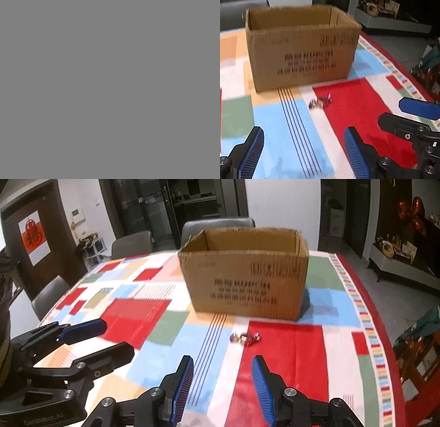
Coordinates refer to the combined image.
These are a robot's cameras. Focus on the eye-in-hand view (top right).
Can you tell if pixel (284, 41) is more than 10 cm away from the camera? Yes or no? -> Yes
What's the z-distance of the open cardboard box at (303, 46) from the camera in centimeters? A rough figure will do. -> About 30 cm
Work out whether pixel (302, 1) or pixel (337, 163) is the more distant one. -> Pixel (302, 1)
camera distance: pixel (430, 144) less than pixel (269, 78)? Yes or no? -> Yes
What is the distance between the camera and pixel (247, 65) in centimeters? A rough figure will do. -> About 40 cm
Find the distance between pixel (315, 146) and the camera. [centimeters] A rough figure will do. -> About 27 cm
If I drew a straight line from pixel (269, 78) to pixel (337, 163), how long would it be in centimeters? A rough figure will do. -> About 21 cm
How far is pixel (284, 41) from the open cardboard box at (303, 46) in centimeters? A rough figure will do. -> About 4 cm
